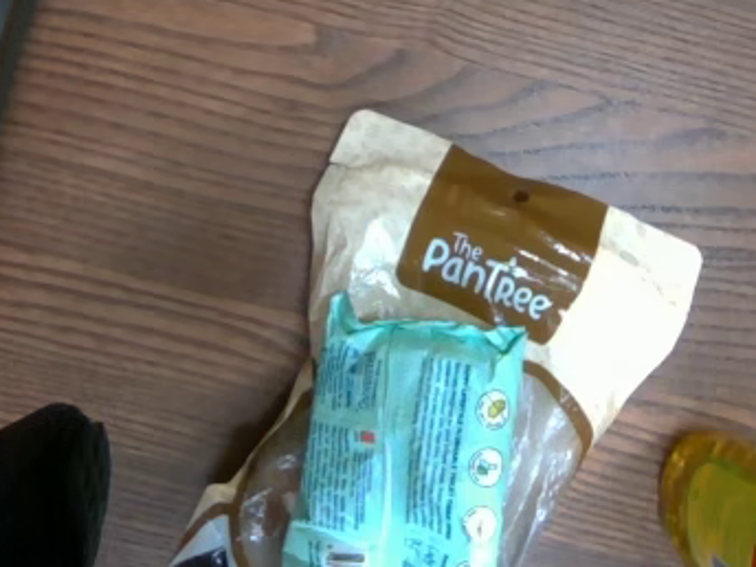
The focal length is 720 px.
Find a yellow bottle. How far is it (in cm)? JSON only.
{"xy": [726, 508], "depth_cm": 25.4}
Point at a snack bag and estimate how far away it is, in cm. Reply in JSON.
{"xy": [451, 240], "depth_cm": 27.1}
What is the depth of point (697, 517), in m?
0.268
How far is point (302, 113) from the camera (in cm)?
30.6
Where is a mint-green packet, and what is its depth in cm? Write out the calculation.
Pixel: (407, 469)
Endpoints: (309, 441), (510, 468)
Size in the image = sqrt((510 - 309)^2 + (468 - 441)^2) = 203 px
True size: about 7.0 cm
Depth = focal length * true size / size in the image = 720 * 7.0 / 203 = 24.8 cm
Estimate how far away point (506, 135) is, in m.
0.311
